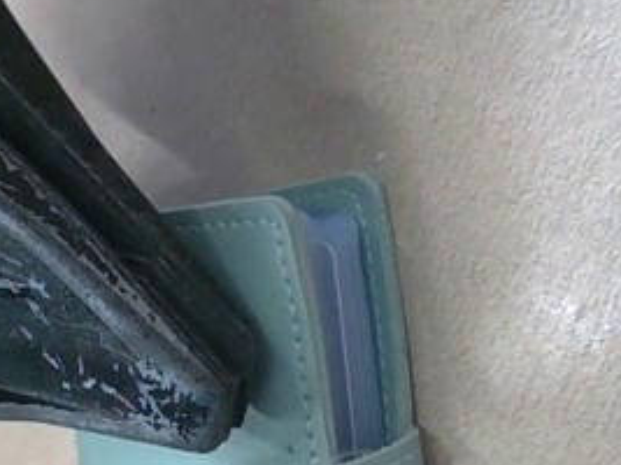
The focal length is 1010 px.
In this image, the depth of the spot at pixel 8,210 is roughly 12.9 centimetres.
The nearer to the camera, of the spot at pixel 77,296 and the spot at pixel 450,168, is the spot at pixel 77,296.
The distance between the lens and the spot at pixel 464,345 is 15.8 centimetres.
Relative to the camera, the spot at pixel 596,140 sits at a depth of 13.9 centimetres.
